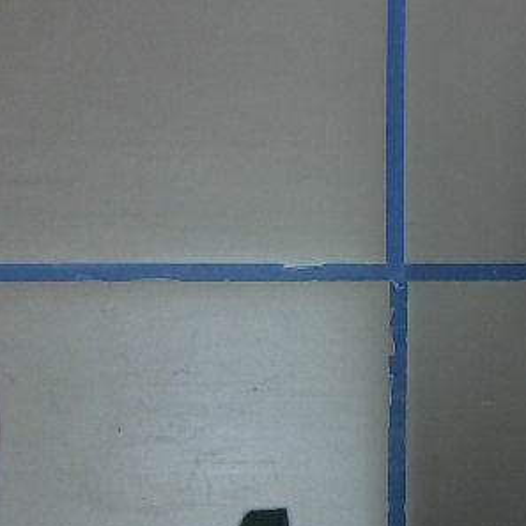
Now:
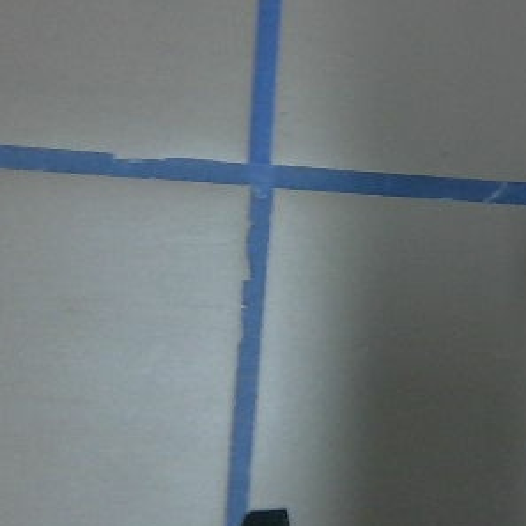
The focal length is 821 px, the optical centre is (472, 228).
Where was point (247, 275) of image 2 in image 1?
[392, 351]
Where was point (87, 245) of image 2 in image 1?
[266, 337]
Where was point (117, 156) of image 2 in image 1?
[286, 265]
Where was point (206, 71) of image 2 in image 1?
[352, 196]
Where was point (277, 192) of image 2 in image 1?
[410, 284]
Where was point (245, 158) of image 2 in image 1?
[384, 259]
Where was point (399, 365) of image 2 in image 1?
[514, 414]
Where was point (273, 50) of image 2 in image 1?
[402, 177]
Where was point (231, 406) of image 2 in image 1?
[384, 457]
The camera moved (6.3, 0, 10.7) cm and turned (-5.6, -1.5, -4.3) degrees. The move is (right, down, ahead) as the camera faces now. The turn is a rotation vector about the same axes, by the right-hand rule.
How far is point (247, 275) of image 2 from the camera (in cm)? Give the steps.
Same point in image 1: (392, 351)
Lens distortion: small
Without the rotation = (392, 351) rotated by (5.6, 1.5, 4.3) degrees = (408, 264)
Disparity in x = 408 − 247 = 161 px
Pixels from centre = 408 − 472 = -64 px
Depth = (focal length × move right − pixels from centre × move ahead) / disparity = (821 × 6.3 − (-64) × 10.7) / 161 = (5172.3 − (-684.8)) / 161 = 5857.1 / 161 = 36.4 cm
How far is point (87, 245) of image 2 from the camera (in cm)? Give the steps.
Same point in image 1: (266, 337)
Lens distortion: small
Without the rotation = (266, 337) rotated by (5.6, 1.5, 4.3) degrees = (286, 241)
Disparity in x = 286 − 87 = 199 px
Pixels from centre = 286 − 472 = -186 px
Depth = (focal length × move right − pixels from centre × move ahead) / disparity = (821 × 6.3 − (-186) × 10.7) / 199 = (5172.3 − (-1990.2)) / 199 = 7162.5 / 199 = 36.0 cm
